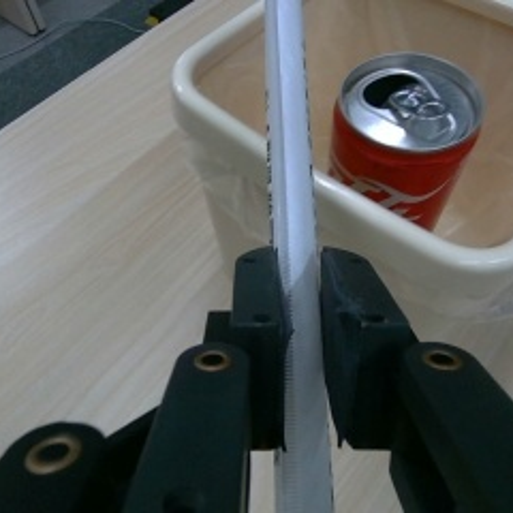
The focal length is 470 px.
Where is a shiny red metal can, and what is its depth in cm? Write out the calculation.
Pixel: (405, 140)
Edge pixels: (339, 96), (465, 160)
Apparent size = sqrt((465 - 339)^2 + (160 - 96)^2) = 141 px
True size ≈ 5.4 cm
Distance from the camera = focal length * true size / apparent size = 470 * 5.4 / 141 = 18.0 cm
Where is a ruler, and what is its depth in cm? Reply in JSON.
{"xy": [287, 161], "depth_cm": 11.8}
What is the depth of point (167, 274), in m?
0.316
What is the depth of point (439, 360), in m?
0.073
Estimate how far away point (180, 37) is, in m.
0.454
